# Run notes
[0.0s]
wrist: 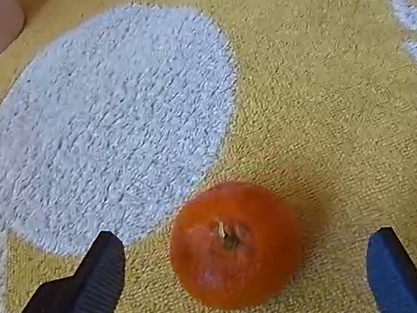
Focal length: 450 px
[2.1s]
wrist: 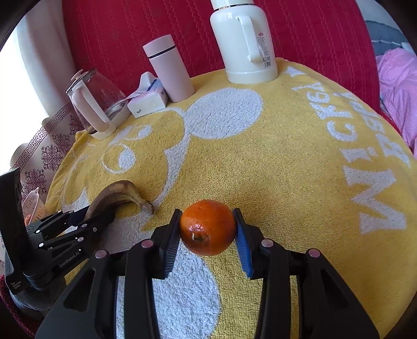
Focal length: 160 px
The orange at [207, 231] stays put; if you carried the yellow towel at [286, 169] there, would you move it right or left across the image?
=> left
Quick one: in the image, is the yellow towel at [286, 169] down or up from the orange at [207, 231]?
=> up
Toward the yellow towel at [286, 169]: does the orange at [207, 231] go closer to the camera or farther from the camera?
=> farther
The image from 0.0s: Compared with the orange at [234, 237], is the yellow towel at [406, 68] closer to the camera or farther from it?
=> farther
